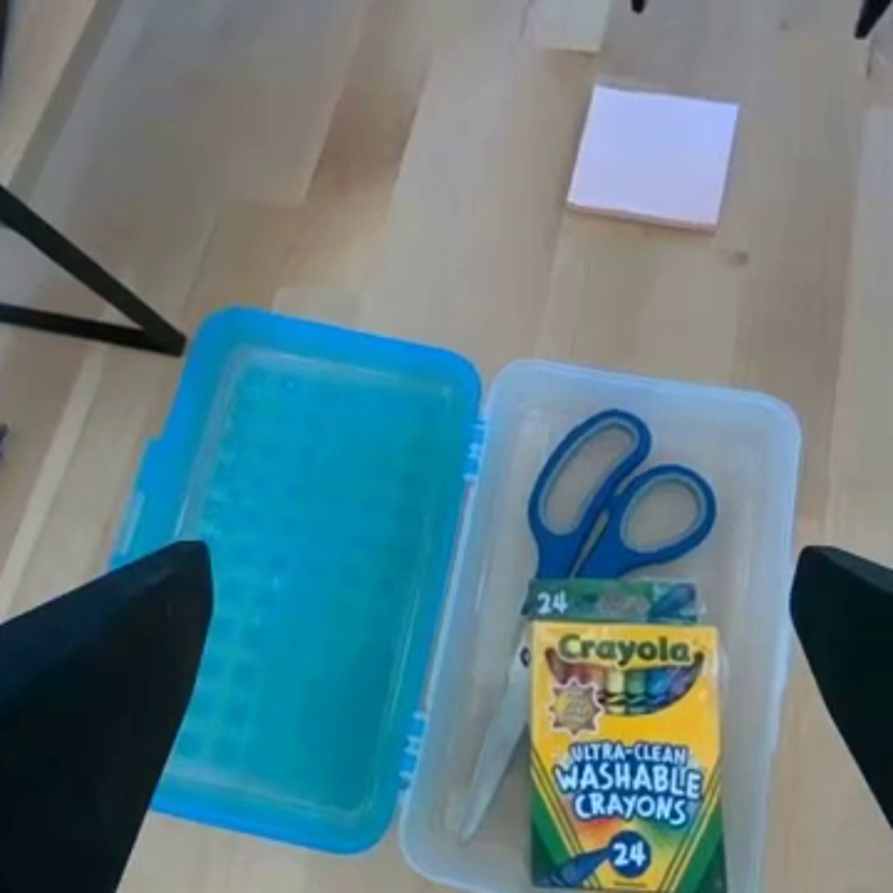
### Find: distance between gripper tips and the crayon box at (623, 755). Answer in metres. Just the number.
0.222

